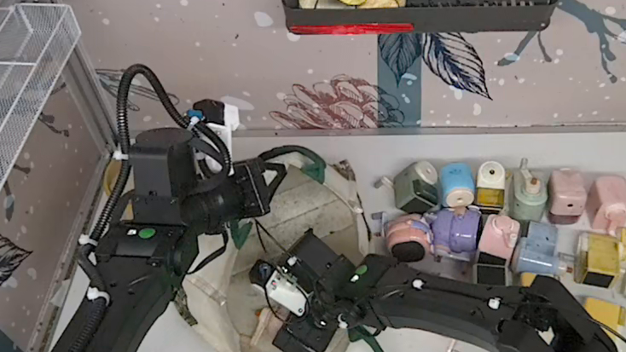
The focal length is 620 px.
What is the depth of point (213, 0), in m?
1.065
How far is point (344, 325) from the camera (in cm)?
72.4
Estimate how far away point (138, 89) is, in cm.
120.2
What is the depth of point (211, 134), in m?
0.706
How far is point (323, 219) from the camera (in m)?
1.048
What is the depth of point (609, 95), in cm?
122.9
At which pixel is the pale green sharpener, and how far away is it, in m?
(529, 203), 1.046 m
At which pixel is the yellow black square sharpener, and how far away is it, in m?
(597, 257), 0.992 m
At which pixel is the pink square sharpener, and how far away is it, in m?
(611, 199), 1.032 m
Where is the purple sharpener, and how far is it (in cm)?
(461, 232), 101.2 cm
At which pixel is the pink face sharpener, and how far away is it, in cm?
(407, 235), 99.6 cm
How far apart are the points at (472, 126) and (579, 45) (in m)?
0.260
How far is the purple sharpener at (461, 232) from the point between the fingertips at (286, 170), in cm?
33.7
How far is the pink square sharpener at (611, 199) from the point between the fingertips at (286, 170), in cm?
55.6
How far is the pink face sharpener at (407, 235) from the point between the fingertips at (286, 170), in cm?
26.4
